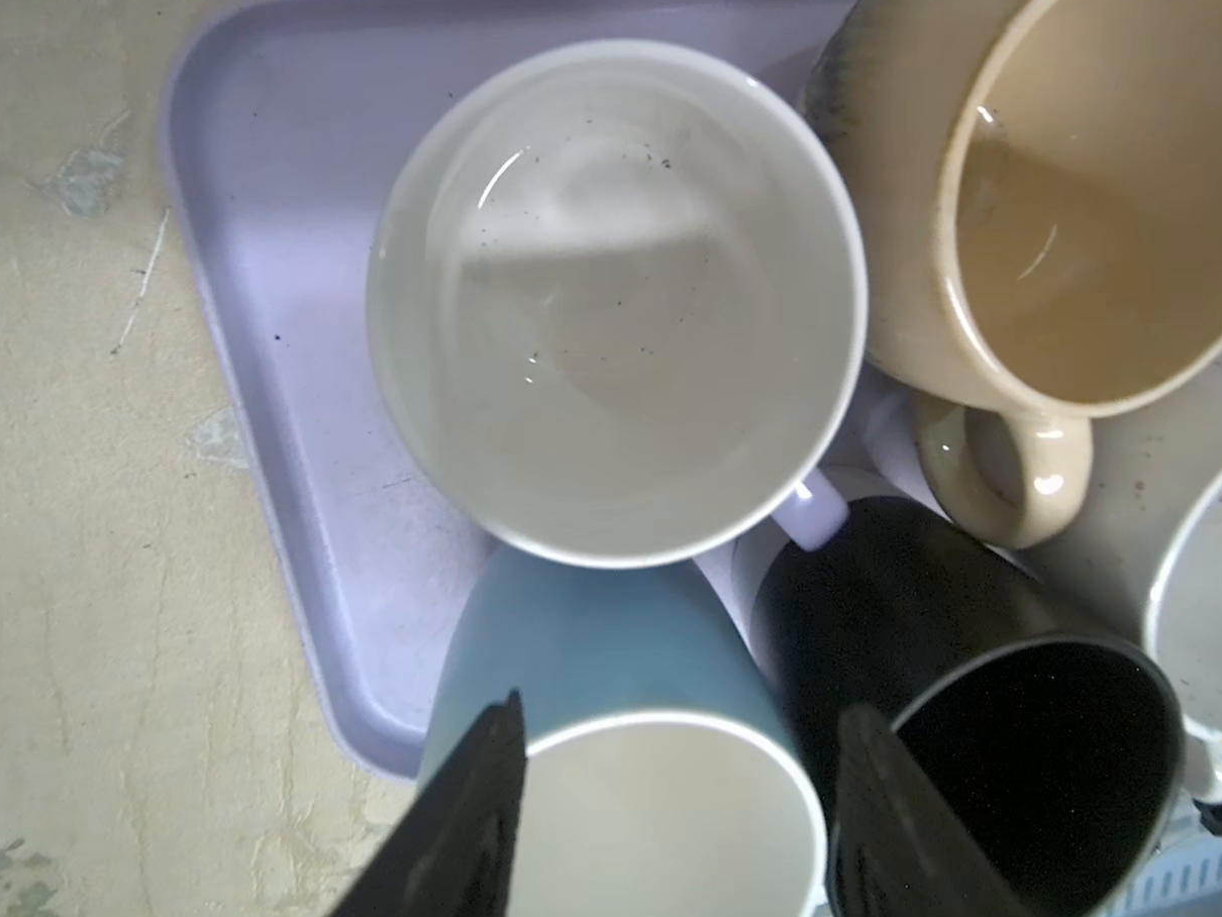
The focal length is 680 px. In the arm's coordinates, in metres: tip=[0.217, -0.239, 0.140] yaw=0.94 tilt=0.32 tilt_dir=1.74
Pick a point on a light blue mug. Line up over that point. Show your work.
Light blue mug: at (714, 893)
Where the gripper would land: (583, 433)
Error right in the picture ~ 0.018 m
Error up in the picture ~ -0.074 m
Picture right, in the arm's axes = (cos(yaw), sin(yaw)) = (cos(0.94), sin(0.94)) = (0.590, 0.808)
Picture up, in the arm's axes = (-sin(yaw), cos(yaw)) = (-0.808, 0.590)
Move = error right * picture right + error up * picture up = 0.018 * (0.590, 0.808) + (-0.074) * (-0.808, 0.590) = (0.070, -0.029) m
Target = tip + move = (0.217, -0.239) + (0.070, -0.029) = (0.287, -0.268) m
Length of the move = sqrt(0.070**2 + (-0.029)**2) = 0.076 m
Lined up already (within 0.02 m)? 0.076 >= 0.02, so no
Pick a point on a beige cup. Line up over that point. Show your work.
Beige cup: at (1057, 93)
Where the gripper would land: (583, 433)
Error right in the picture ~ 0.123 m
Error up in the picture ~ 0.094 m
Picture right, in the arm's axes = (cos(yaw), sin(yaw)) = (cos(0.94), sin(0.94)) = (0.590, 0.808)
Picture up, in the arm's axes = (-sin(yaw), cos(yaw)) = (-0.808, 0.590)
Move = error right * picture right + error up * picture up = 0.123 * (0.590, 0.808) + 0.094 * (-0.808, 0.590) = (-0.003, 0.155) m
Target = tip + move = (0.217, -0.239) + (-0.003, 0.155) = (0.214, -0.084) m
Length of the move = sqrt((-0.003)**2 + 0.155**2) = 0.155 m
Lined up already (within 0.02 m)? 0.155 >= 0.02, so no
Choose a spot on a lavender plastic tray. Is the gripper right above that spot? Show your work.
Lavender plastic tray: at (310, 85)
Where the gripper would land: (583, 433)
Error right in the picture ~ -0.065 m
Error up in the picture ~ 0.095 m
Picture right, in the arm's axes = (cos(yaw), sin(yaw)) = (cos(0.94), sin(0.94)) = (0.590, 0.808)
Picture up, in the arm's axes = (-sin(yaw), cos(yaw)) = (-0.808, 0.590)
Move = error right * picture right + error up * picture up = -0.065 * (0.590, 0.808) + 0.095 * (-0.808, 0.590) = (-0.115, 0.004) m
Target = tip + move = (0.217, -0.239) + (-0.115, 0.004) = (0.102, -0.235) m
Length of the move = sqrt((-0.115)**2 + 0.004**2) = 0.115 m
Lined up (within 0.02 m)? 0.115 >= 0.02, so no
